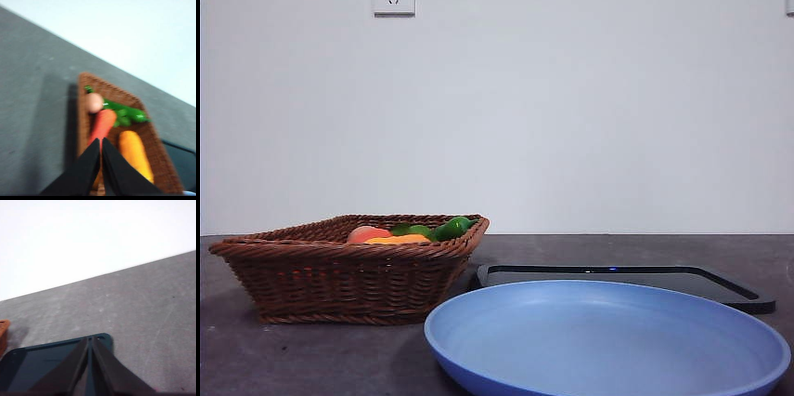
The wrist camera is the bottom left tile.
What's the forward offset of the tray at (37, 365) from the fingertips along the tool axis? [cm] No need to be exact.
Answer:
~21 centimeters
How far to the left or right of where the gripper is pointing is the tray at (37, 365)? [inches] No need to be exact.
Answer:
left by 4 inches
